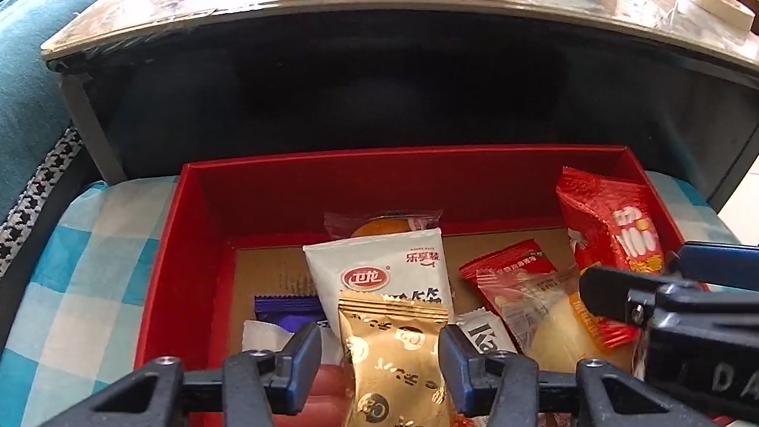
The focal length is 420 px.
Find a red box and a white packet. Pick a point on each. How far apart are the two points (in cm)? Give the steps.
Red box: pixel (233, 205), depth ≈ 24.5 cm
White packet: pixel (403, 264), depth ≈ 20.7 cm
Offset in the image plane ≈ 10.5 cm
Depth offset = 24.5 - 20.7 = 3.8 cm
Total distance = √(offset in the image plane² + depth offset²) = √(10.5² + 3.8²) = 11.2 cm
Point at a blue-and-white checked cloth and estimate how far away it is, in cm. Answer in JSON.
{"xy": [72, 341], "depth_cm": 21.6}
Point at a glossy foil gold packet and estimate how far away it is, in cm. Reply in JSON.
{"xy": [400, 405], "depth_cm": 15.6}
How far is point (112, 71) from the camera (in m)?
0.220
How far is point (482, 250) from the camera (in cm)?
26.9
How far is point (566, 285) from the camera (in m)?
0.204
